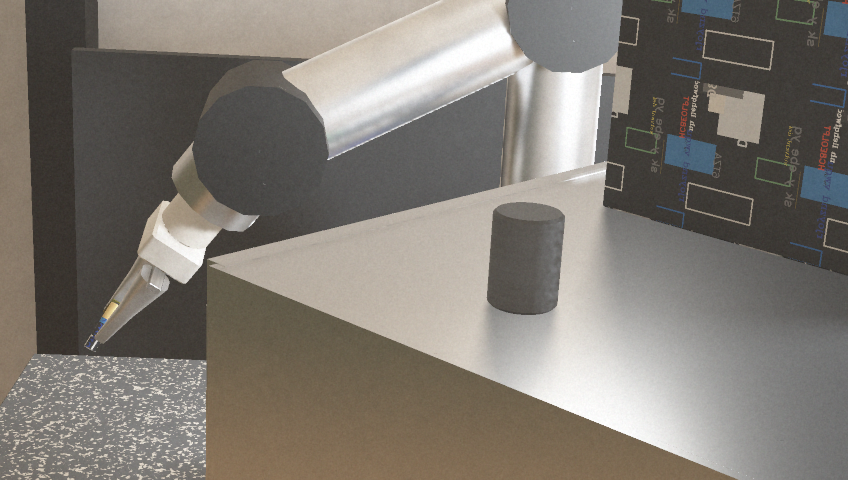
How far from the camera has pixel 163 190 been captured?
160.3 centimetres

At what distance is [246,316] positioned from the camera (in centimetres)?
50.4

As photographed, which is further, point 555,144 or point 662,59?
point 555,144

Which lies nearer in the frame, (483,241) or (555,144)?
(483,241)

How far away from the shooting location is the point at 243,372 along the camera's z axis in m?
0.511

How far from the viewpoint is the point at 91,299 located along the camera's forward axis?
1642 millimetres

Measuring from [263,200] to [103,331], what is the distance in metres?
0.207

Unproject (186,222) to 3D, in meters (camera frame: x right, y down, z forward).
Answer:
(-0.189, -0.014, 1.073)

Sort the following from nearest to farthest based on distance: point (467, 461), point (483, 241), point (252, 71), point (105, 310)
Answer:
point (467, 461) < point (483, 241) < point (252, 71) < point (105, 310)

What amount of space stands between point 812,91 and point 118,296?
752 mm

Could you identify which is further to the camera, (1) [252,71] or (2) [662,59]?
(1) [252,71]

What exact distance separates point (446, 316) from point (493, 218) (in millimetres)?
39

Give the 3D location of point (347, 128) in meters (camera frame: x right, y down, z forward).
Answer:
(-0.059, -0.086, 1.037)

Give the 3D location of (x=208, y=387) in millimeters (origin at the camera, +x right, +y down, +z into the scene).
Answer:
(-85, 58, 529)

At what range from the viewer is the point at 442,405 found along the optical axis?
1.447 feet

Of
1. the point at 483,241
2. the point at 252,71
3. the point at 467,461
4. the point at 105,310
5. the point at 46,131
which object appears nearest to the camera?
the point at 467,461

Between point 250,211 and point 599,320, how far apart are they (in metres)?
0.575

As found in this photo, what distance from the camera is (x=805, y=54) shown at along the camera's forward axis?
53.9 centimetres

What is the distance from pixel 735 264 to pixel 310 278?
0.176 meters

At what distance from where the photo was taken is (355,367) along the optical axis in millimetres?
467

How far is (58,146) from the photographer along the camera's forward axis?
302.7 cm

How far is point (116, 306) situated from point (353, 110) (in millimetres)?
285

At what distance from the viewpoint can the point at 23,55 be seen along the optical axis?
3.177 metres
